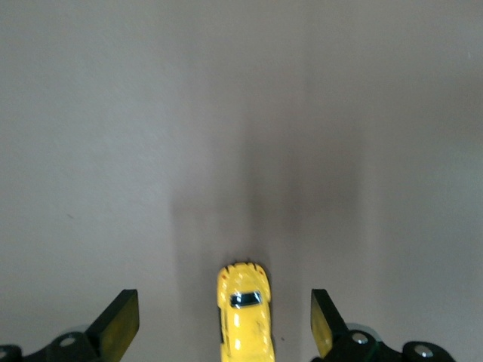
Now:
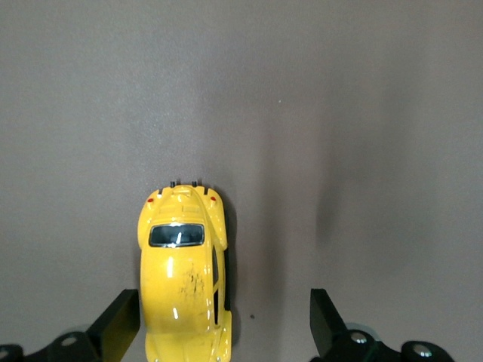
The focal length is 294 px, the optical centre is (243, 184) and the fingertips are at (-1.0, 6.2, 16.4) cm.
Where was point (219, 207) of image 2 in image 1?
[264, 277]
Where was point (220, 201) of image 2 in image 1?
[264, 272]
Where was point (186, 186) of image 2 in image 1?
[242, 265]
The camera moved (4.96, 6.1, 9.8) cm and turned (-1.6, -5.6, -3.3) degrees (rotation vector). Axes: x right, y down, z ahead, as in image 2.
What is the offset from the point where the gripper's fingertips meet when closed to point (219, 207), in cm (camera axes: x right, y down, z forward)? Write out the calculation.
Match in image 1: (264, 277)
Lens distortion: small
With the camera's turn undone = (264, 277) rotated by (1.6, 5.6, 3.3) degrees = (288, 271)
Parallax in x = 288 − 219 = 69 px
Pixels from centre = 288 − 243 = 45 px
Depth = (focal length × move right − pixels from centre × move ahead) ÷ parallax = (294 × 4.96 − 45 × 9.8) ÷ 69 = (1458.24 − 441) ÷ 69 = 1017.24 ÷ 69 = 14.7 cm
Right of the camera = (x − centre x) × depth ÷ focal length = (219 − 243) × 14.7 ÷ 294 = -1.2 cm
Down from the camera = (y − centre y) × depth ÷ focal length = (207 − 184) × 14.7 ÷ 294 = 1.1 cm
Offset = (right, down, depth) − fingertips = (-1.2, 1.1, 14.7) − (-1.0, 6.2, 16.4) = (-0.2, -5.1, -1.7) cm
Between the fingers? no
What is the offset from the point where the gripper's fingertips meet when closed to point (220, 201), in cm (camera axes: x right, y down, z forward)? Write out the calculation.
Match in image 1: (264, 272)
Lens distortion: small
With the camera's turn undone = (264, 272) rotated by (1.6, 5.6, 3.3) degrees = (288, 266)
Parallax in x = 288 − 220 = 68 px
Pixels from centre = 288 − 243 = 45 px
Depth = (focal length × move right − pixels from centre × move ahead) ÷ parallax = (294 × 4.96 − 45 × 9.8) ÷ 68 = (1458.24 − 441) ÷ 68 = 1017.24 ÷ 68 = 15.0 cm
Right of the camera = (x − centre x) × depth ÷ focal length = (220 − 243) × 15.0 ÷ 294 = -1.2 cm
Down from the camera = (y − centre y) × depth ÷ focal length = (201 − 184) × 15.0 ÷ 294 = 0.9 cm
Offset = (right, down, depth) − fingertips = (-1.2, 0.9, 15.0) − (-1.0, 6.2, 16.4) = (-0.2, -5.3, -1.4) cm
Between the fingers? no
